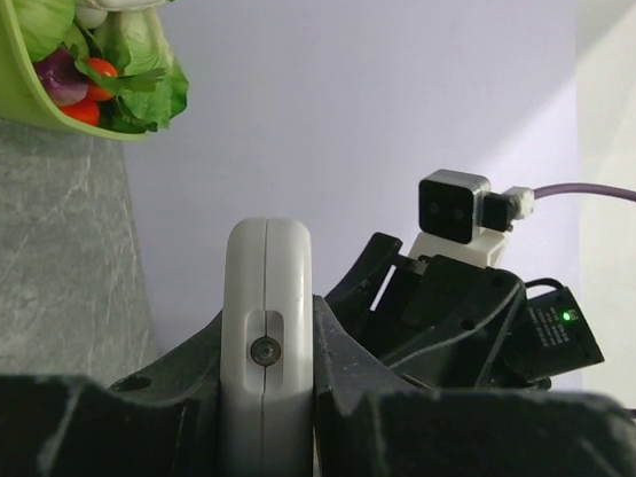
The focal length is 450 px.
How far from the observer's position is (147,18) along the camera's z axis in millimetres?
576

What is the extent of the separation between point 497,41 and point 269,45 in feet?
1.425

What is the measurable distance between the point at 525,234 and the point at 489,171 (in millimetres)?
155

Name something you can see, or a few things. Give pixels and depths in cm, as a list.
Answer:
- remote end-on [266,350]: 7.4 cm

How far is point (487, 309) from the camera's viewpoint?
24.2cm

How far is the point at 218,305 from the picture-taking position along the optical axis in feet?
2.746

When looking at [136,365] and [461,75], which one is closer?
[136,365]

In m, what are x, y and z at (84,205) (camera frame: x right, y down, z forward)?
(-0.306, -0.043, 0.574)

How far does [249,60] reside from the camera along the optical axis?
815mm

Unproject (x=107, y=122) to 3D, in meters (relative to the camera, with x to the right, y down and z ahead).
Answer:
(-0.271, -0.150, 0.568)

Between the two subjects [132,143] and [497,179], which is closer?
[132,143]

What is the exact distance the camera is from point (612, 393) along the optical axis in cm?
102.8

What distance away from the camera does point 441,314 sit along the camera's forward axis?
0.895 feet

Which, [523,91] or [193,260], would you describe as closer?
[193,260]

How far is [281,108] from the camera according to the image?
826 mm

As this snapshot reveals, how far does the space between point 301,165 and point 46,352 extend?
1.754 ft

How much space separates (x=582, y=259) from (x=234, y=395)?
3.604 feet

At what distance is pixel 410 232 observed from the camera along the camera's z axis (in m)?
0.878
